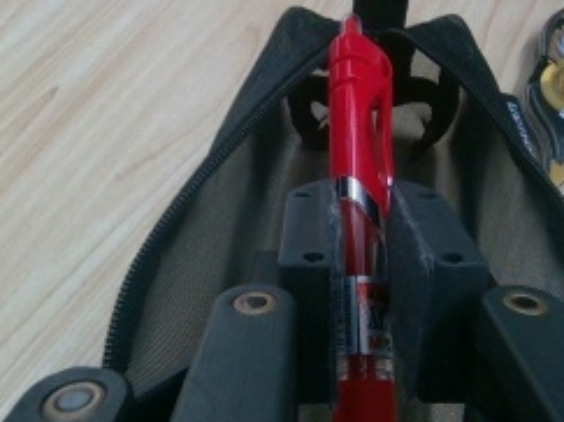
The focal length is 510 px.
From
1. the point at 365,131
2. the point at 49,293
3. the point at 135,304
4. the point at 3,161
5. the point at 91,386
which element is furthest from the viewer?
the point at 3,161

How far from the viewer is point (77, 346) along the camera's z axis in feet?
0.575

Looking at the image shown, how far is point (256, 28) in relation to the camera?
0.789 feet

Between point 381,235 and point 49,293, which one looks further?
point 49,293

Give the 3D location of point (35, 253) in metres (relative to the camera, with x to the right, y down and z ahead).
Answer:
(-0.092, 0.016, 0.194)

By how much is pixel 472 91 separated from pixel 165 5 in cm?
18.7

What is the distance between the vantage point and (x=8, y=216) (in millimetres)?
203

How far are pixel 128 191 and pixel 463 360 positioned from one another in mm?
157

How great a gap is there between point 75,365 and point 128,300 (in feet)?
0.340

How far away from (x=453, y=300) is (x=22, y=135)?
0.207m

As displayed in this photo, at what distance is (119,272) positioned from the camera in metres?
0.187

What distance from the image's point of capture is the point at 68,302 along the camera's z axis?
183 mm

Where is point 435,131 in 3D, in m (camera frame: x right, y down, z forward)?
(0.058, -0.030, 0.186)

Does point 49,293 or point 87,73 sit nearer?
point 49,293

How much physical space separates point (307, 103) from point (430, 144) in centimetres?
5.2

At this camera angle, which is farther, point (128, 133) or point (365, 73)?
point (128, 133)

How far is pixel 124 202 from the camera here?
7.91 inches

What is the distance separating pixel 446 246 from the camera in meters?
0.078

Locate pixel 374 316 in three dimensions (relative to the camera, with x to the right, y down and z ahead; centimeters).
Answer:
(1.8, 2.0, 9.5)

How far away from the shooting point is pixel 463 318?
7.6 centimetres

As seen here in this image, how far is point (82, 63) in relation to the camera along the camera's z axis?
0.239 m

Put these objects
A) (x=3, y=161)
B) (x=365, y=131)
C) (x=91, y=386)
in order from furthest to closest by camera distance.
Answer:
(x=3, y=161)
(x=365, y=131)
(x=91, y=386)

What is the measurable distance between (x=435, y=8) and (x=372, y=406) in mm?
207
